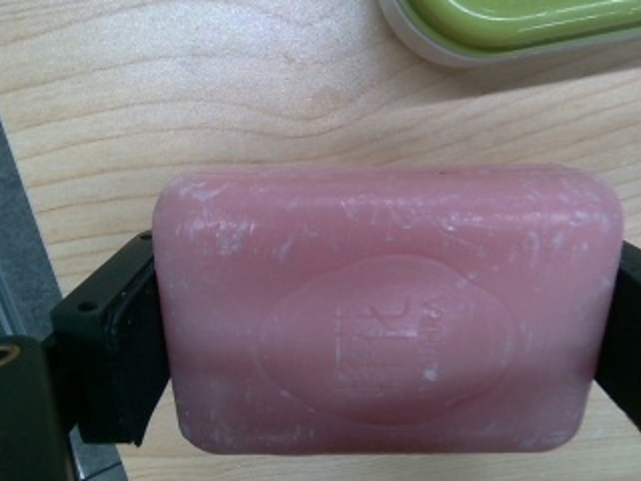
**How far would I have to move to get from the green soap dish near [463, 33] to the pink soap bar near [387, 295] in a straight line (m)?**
0.054

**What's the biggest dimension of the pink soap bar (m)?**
0.077

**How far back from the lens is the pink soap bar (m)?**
0.071

